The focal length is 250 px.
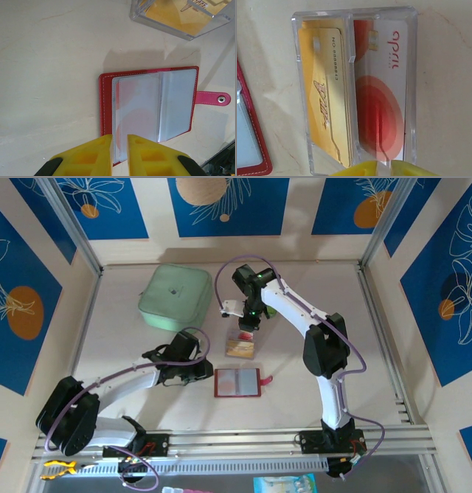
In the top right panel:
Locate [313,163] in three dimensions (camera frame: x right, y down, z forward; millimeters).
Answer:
(-34, 64, 213)

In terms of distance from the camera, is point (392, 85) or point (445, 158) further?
point (445, 158)

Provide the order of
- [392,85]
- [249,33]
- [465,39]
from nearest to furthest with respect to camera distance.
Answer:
1. [392,85]
2. [465,39]
3. [249,33]

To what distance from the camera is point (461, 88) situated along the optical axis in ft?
0.588

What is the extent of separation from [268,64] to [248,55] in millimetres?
16

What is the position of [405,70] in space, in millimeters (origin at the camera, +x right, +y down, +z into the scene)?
(26, -9, 125)

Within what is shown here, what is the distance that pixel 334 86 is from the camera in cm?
15.0

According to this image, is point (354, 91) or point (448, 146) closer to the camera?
point (354, 91)

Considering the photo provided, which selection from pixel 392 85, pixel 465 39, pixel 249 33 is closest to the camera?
pixel 392 85

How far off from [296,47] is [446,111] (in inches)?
4.94

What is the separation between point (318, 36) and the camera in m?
0.152

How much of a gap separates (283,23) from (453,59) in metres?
0.128

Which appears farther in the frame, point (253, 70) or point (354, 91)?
point (253, 70)

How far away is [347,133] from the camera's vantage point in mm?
151

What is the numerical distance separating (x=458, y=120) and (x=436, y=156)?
36mm

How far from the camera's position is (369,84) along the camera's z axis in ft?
0.465

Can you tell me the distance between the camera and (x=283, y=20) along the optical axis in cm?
18.3

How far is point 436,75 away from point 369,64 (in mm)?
67

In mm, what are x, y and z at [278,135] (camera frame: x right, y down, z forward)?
(-62, 39, 210)

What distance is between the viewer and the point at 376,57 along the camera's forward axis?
0.441ft

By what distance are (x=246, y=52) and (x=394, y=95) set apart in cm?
12.4

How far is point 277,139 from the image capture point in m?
0.211

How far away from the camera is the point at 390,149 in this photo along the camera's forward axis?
0.143 metres
